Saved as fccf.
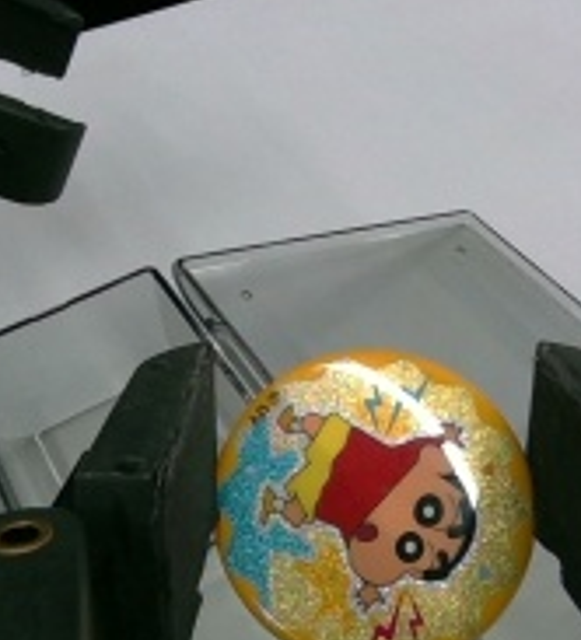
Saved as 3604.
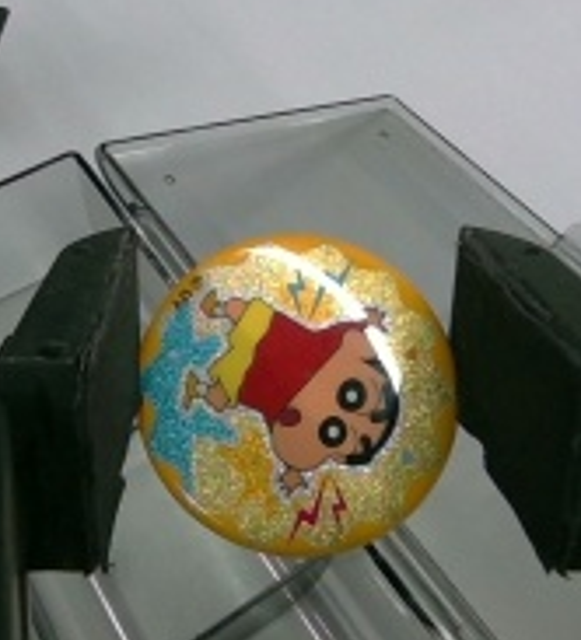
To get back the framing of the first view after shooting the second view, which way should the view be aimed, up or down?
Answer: Up.
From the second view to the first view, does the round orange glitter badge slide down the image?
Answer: Yes.
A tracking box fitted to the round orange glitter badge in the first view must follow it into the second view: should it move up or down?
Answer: Up.
